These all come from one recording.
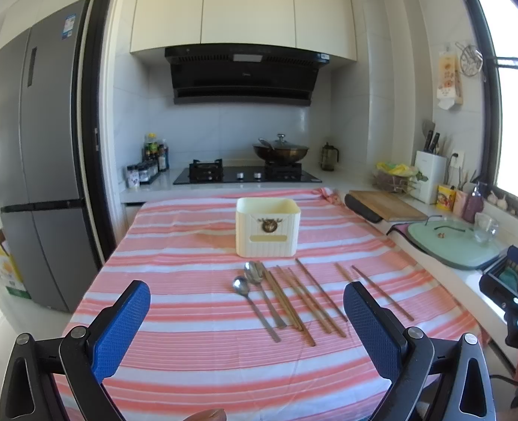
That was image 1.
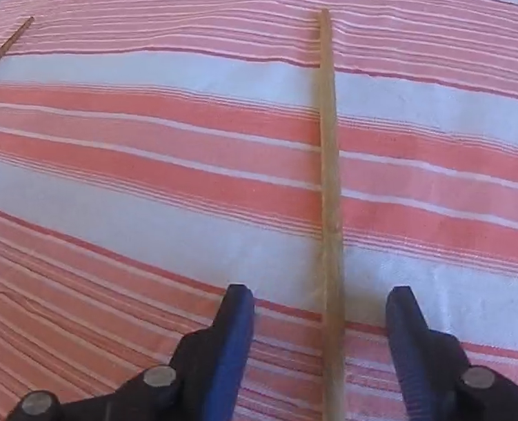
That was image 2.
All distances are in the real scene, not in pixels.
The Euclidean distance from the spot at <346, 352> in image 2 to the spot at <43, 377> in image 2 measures 0.109 m.
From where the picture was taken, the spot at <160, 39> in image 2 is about 0.216 m away.
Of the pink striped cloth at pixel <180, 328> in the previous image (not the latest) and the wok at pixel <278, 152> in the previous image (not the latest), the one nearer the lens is the pink striped cloth.
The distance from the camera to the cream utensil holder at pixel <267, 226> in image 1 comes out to 0.564 m.
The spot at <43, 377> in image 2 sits 0.135 m from the camera.
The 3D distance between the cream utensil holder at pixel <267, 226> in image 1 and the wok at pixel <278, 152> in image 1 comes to 0.697 m.
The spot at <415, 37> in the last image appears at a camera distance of 0.184 m.
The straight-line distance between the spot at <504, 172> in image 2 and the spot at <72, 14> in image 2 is 0.290 m.
